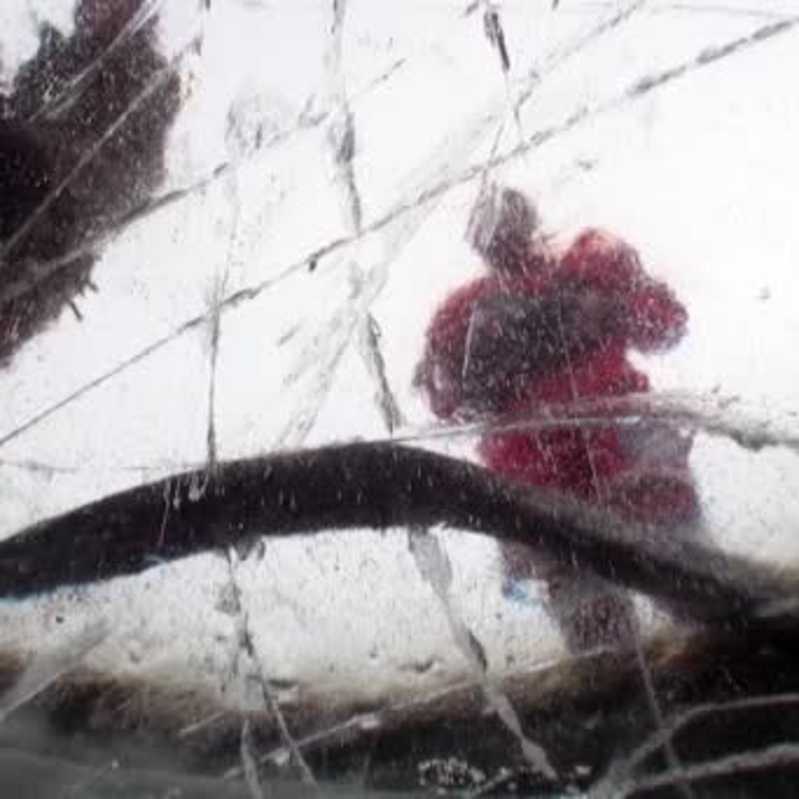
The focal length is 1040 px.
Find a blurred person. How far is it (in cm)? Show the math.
Pixel: (547, 367)
Edges: (515, 190), (622, 638)
Size in pixels = sqrt((622 - 515)**2 + (638 - 190)**2) = 461 px
True size ~ 145.0 cm
Depth = focal length * true size / size in pixels = 1040 * 145.0 / 461 = 327.1 cm
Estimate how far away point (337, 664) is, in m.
3.493
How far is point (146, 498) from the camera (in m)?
3.458
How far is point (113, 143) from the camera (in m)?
3.320
